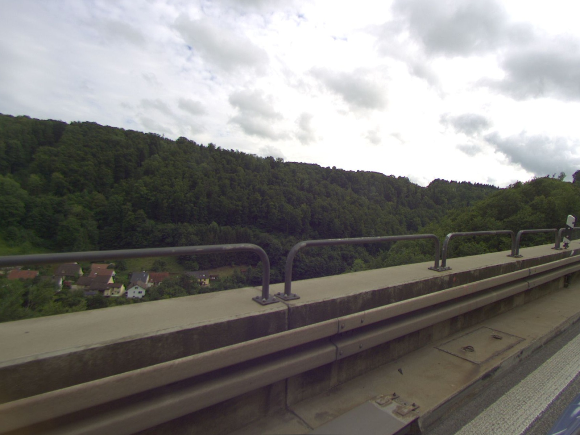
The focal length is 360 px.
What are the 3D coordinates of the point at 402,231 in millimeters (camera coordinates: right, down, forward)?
(1078, 132, 3382)

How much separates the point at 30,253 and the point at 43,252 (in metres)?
0.05

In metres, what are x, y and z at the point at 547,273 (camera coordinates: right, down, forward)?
(4.12, 0.86, 5.60)

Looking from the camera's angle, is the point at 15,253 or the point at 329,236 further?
the point at 329,236

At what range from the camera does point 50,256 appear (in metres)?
1.74

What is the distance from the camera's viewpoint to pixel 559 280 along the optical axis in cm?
650

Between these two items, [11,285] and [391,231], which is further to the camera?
[11,285]

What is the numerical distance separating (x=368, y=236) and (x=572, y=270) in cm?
578

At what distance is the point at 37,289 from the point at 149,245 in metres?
16.3

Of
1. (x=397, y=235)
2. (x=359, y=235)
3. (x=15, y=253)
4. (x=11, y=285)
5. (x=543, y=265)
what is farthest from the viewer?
(x=11, y=285)

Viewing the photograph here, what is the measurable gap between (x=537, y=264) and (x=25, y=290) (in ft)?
51.4

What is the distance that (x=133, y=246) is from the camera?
1944 millimetres

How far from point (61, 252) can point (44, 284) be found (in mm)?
16410

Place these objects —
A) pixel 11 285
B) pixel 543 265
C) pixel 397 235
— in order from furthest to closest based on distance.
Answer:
1. pixel 11 285
2. pixel 543 265
3. pixel 397 235

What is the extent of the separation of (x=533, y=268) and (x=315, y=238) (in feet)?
12.9

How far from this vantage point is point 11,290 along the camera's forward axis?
14038mm

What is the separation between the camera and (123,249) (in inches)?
75.8

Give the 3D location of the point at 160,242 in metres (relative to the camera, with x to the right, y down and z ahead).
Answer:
(-0.70, 0.13, 2.00)

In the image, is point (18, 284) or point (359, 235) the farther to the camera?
point (18, 284)

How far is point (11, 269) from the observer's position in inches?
505

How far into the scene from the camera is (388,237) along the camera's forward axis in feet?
11.1

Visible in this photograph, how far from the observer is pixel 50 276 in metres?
15.5

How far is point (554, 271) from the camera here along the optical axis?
5.85 metres
